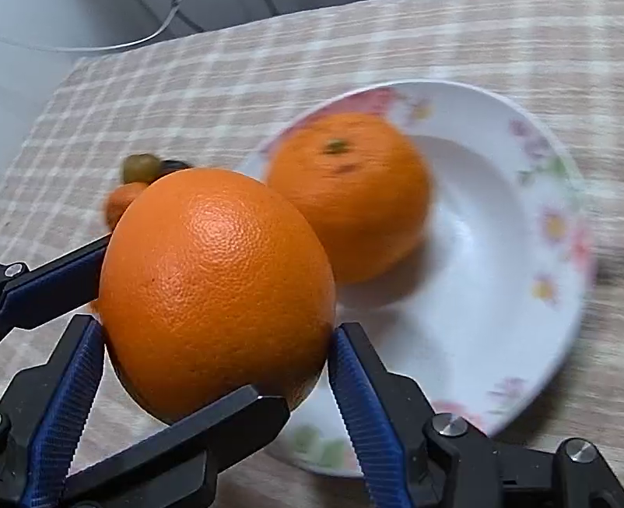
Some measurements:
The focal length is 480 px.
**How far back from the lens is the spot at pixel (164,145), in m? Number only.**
0.337

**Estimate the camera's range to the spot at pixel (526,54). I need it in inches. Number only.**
9.3

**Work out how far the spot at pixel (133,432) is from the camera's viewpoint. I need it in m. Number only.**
0.231

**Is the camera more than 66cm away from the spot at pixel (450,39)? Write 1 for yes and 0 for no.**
0

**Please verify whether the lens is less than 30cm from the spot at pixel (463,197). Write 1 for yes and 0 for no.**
1

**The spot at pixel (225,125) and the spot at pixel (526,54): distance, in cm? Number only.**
20.4

